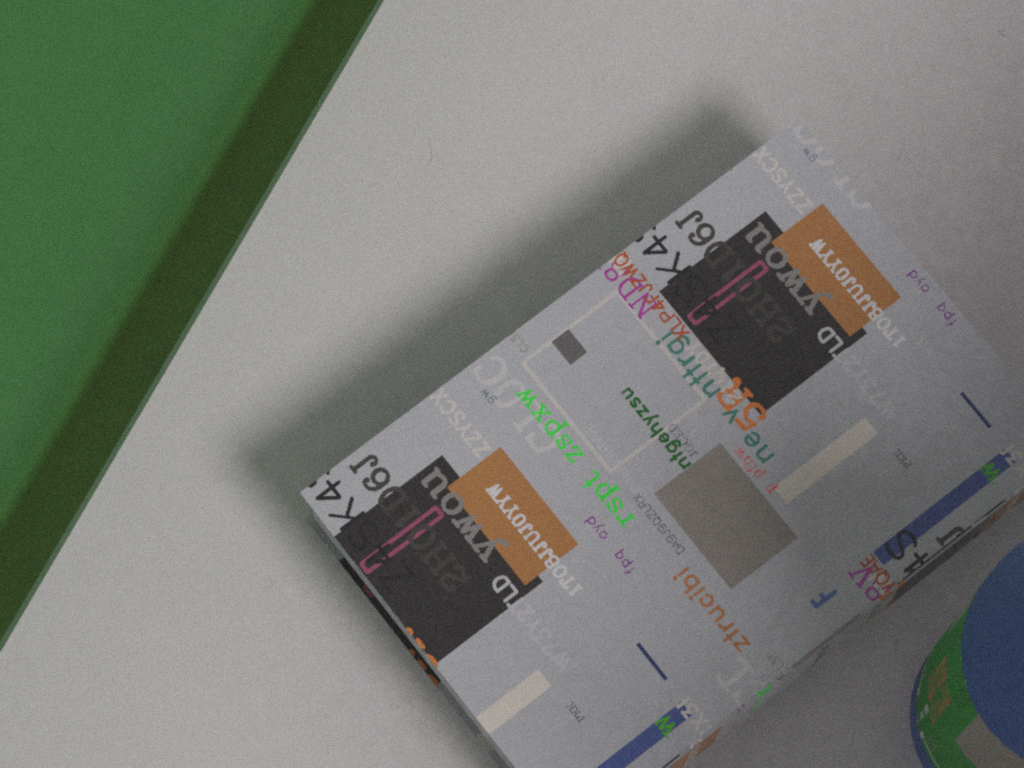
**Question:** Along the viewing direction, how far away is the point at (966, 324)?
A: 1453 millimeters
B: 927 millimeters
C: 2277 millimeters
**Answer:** B

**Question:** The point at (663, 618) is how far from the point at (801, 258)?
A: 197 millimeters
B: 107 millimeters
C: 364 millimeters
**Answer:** B

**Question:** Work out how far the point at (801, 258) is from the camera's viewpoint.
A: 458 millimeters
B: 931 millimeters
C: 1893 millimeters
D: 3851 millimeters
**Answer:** B

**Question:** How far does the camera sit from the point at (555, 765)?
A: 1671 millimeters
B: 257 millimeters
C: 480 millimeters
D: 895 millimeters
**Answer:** D

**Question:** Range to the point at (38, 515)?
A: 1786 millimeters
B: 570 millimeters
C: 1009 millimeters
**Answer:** C

